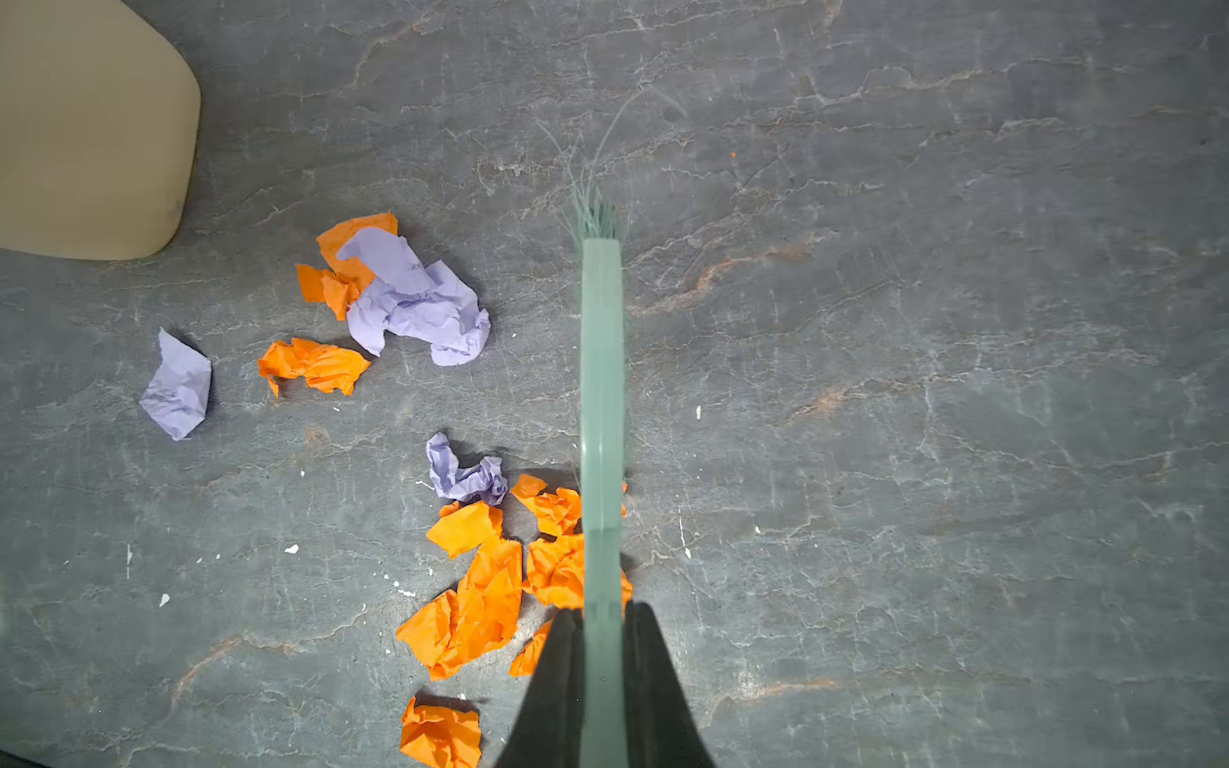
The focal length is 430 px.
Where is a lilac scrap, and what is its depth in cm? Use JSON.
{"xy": [480, 481], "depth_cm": 30.8}
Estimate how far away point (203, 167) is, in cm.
36.5
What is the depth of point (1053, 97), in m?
0.28
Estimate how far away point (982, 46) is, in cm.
29.1
